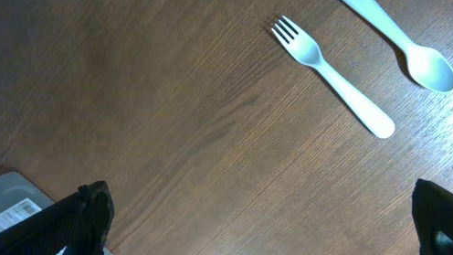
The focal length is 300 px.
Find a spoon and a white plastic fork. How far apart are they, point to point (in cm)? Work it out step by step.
Spoon: at (431, 70), depth ~ 28.4 cm
White plastic fork: at (297, 41), depth ~ 29.1 cm
Difference across the image ~ 13.2 cm
Depth difference = 29.1 - 28.4 = 0.7 cm
Total distance = sqrt(difference across the image**2 + depth difference**2) = sqrt(13.2**2 + 0.7**2) = 13.2 cm
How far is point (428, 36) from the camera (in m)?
0.286
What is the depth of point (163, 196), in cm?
33.5
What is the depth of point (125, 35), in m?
0.310
